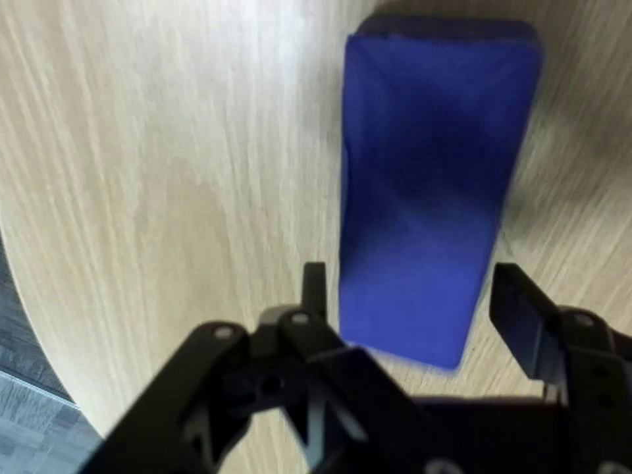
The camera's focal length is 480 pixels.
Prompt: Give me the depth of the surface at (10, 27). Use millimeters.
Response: 174 millimeters.

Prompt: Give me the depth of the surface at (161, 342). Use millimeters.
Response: 277 millimeters.

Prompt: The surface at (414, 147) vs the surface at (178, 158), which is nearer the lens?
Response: The surface at (414, 147).

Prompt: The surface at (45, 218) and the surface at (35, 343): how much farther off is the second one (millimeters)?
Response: 1461 millimeters.

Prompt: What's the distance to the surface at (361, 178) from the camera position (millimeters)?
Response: 142 millimeters.

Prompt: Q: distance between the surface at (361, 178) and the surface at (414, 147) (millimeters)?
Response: 18 millimeters.

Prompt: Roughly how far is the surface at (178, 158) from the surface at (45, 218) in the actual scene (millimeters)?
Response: 80 millimeters.

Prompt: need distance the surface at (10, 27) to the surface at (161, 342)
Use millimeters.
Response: 172 millimeters.

